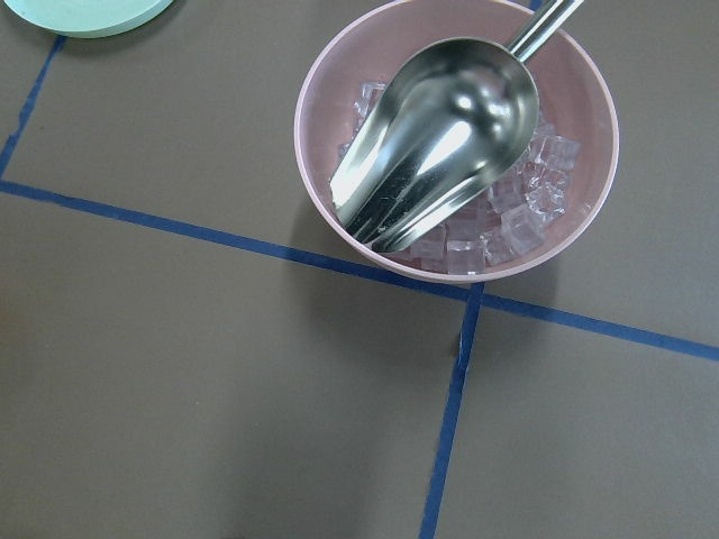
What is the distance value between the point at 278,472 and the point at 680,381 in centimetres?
29.3

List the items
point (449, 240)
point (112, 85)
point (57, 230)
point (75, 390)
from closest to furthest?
point (449, 240), point (75, 390), point (57, 230), point (112, 85)

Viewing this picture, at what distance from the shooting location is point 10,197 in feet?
1.38

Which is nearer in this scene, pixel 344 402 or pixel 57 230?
pixel 344 402

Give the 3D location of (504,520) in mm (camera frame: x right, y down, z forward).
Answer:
(97, 171, 351)

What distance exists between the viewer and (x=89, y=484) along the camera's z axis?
1.194 feet

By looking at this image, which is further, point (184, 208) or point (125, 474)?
point (184, 208)

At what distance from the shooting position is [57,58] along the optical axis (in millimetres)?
453

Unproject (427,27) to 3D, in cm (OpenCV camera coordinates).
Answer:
(4.7, -16.9, 36.5)

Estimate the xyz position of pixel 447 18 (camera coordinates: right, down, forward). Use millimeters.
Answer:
(60, -173, 360)

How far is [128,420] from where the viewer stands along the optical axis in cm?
37.4

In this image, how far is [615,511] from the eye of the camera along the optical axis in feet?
1.15

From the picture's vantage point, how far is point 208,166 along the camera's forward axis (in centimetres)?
42.2

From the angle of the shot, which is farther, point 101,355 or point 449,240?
point 101,355

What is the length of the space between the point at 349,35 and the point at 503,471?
0.31 metres

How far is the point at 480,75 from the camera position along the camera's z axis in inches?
13.14

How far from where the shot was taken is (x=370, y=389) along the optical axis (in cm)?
37.5

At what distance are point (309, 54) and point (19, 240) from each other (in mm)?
281

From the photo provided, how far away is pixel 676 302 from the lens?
0.38 m

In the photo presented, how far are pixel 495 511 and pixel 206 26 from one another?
0.45 metres

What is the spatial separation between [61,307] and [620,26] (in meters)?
0.51

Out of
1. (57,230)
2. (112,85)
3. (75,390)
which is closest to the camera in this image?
(75,390)

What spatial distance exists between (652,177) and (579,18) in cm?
15.5
